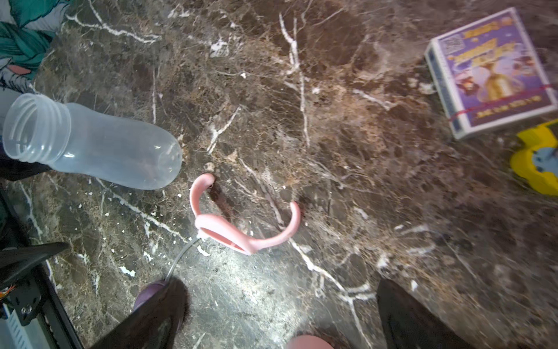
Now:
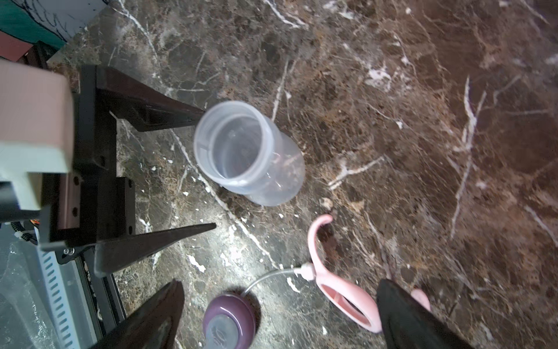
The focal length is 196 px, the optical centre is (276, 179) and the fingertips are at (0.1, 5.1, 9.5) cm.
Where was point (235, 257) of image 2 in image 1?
[155, 250]
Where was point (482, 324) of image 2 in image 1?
[356, 207]
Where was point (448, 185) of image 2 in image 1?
[292, 104]
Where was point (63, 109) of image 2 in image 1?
out of view
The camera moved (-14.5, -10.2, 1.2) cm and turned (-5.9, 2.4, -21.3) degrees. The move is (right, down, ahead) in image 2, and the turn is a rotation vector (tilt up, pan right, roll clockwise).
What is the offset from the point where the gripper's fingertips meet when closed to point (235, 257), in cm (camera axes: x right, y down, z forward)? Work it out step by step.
Same point in image 1: (155, 250)
Lens distortion: small
With the camera's turn undone = (155, 250) rotated by (5.9, -2.4, 21.3) degrees = (132, 180)
Parallax in x = 132 - 235 = -103 px
Pixels from centre = 132 - 276 = -144 px
Depth = (focal length * move right - pixels from centre * move ahead) / parallax = (196 * (-14.5) - (-144) * 1.2) / (-103) = (-2842 - (-172.8)) / (-103) = -2669.2 / (-103) = 25.9 cm
Right of the camera ~ -5.3 cm
Down from the camera ~ 9.7 cm
From the fingertips = (right, down, depth) - fingertips = (-5.3, 9.7, 25.9) - (0.1, 5.1, 9.5) = (-5.4, 4.6, 16.4) cm
Would the fingertips close on that exact spot? no
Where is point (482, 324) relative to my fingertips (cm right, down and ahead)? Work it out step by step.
Same point in image 1: (356, 207)
Lens distortion: small
With the camera's turn undone = (356, 207) rotated by (5.9, -2.4, 21.3) degrees = (334, 212)
Parallax in x = 334 - 482 = -148 px
Pixels from centre = 334 - 276 = 58 px
Depth = (focal length * move right - pixels from centre * move ahead) / parallax = (196 * (-14.5) - 58 * 1.2) / (-148) = (-2842 - 69.6) / (-148) = -2911.6 / (-148) = 19.7 cm
Right of the camera ~ 20.9 cm
Down from the camera ~ 13.6 cm
From the fingertips = (right, down, depth) - fingertips = (20.9, 13.6, 19.7) - (0.1, 5.1, 9.5) = (20.8, 8.5, 10.2) cm
Would the fingertips close on that exact spot? no
